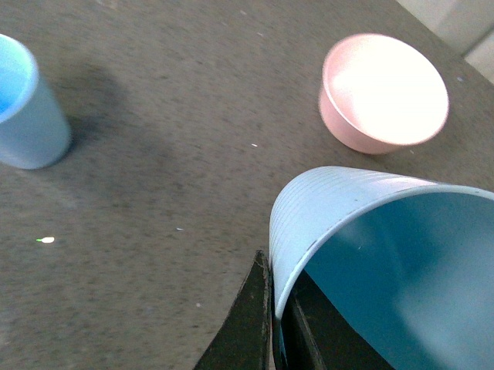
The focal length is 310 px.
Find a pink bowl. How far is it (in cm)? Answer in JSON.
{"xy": [384, 103], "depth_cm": 33.1}
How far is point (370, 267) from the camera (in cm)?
15.3
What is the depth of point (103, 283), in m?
0.230
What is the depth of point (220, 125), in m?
0.292
